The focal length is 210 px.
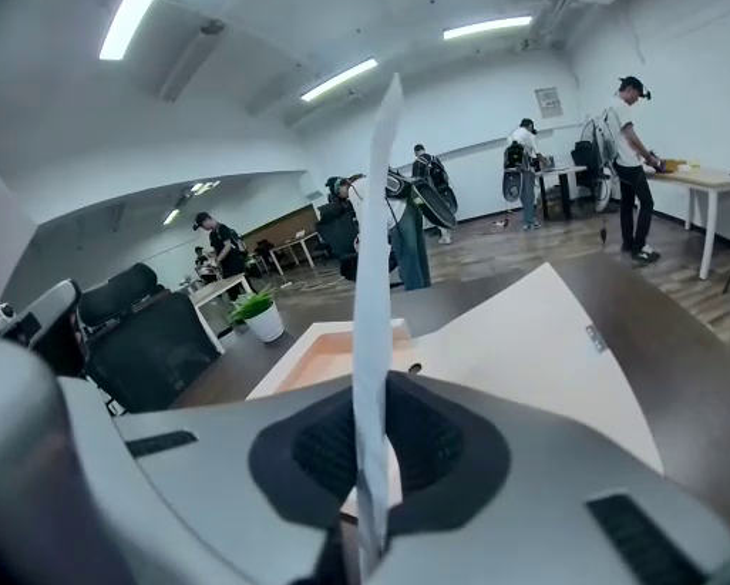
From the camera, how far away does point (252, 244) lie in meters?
6.063

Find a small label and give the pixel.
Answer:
(594, 336)

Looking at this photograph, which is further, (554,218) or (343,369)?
(554,218)

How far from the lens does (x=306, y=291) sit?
12.038ft

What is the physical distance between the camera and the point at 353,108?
11.042 ft

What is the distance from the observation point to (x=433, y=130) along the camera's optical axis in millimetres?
3118

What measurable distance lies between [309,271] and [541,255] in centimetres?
428.3

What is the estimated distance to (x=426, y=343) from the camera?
40.7 centimetres

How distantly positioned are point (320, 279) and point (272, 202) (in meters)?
2.828

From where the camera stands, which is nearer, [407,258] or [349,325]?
[349,325]

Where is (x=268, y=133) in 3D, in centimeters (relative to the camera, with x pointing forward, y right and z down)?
(326.1, -189.6, -291.5)

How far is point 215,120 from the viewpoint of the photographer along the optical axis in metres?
2.345

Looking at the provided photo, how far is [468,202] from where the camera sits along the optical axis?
3.612 m

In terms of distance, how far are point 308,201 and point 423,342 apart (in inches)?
200.27

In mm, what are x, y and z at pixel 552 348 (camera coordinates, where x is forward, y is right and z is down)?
(211, 232, 77)

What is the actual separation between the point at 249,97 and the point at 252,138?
71.5 centimetres

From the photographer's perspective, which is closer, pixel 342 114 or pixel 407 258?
pixel 407 258

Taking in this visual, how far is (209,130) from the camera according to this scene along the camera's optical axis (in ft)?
7.542
